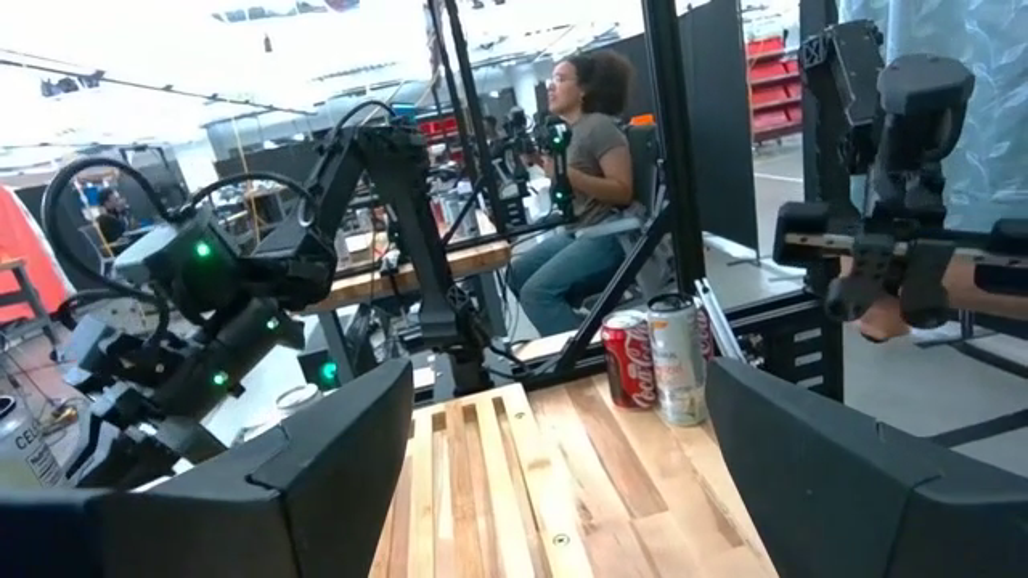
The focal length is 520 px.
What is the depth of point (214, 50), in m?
4.49
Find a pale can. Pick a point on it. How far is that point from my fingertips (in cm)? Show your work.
Where the fingertips would meet: pixel (565, 384), depth ≈ 11.0 cm
Pale can: pixel (672, 318), depth ≈ 60.1 cm
Forward = object depth - fingertip depth = 60.1 - 11.0 = 49.1 cm
Right of the fingertips ≈ 16.9 cm
Down from the fingertips ≈ 1.0 cm
Straight-line distance = √(forward² + right² + down²) = √(49.1² + 16.9² + 1.0²) = 51.9 cm
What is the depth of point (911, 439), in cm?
6.9
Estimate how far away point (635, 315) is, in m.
0.69
